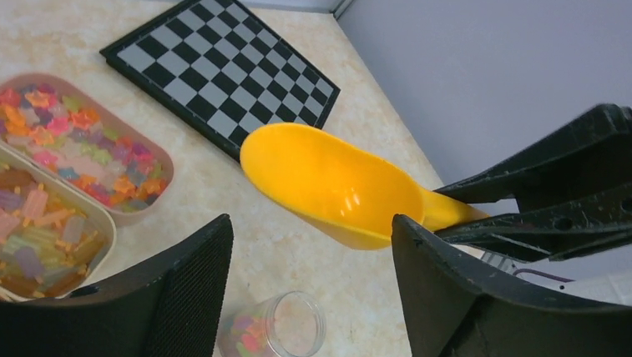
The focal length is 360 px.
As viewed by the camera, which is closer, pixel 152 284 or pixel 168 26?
pixel 152 284

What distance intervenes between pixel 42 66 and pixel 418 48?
75.8 cm

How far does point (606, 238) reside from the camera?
0.21 m

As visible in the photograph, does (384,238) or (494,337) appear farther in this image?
(384,238)

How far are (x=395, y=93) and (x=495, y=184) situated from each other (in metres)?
0.70

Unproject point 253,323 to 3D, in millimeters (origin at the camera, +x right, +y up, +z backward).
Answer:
(-62, -144, -356)

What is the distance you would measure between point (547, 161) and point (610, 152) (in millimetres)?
32

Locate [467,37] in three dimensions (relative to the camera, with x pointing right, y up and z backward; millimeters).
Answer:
(339, 314, -803)

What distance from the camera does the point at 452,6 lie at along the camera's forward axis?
0.80 m

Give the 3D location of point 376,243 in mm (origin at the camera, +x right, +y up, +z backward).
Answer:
(33, -36, -200)

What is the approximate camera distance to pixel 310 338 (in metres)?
0.35

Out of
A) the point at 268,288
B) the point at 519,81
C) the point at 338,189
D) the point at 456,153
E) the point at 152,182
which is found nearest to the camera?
the point at 338,189

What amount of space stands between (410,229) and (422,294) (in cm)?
2.4

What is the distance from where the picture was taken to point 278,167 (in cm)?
18.6

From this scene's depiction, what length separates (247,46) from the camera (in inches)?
25.12

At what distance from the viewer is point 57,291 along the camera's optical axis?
0.31 m

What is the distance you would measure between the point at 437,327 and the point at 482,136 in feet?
2.75

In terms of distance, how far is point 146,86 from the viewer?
477mm

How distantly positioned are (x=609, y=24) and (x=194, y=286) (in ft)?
2.76

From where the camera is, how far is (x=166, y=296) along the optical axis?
81mm

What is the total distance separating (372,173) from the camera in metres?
0.22

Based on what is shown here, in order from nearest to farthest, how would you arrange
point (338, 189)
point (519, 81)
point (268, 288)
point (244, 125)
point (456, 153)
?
point (338, 189)
point (268, 288)
point (244, 125)
point (519, 81)
point (456, 153)

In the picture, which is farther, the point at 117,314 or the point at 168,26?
the point at 168,26
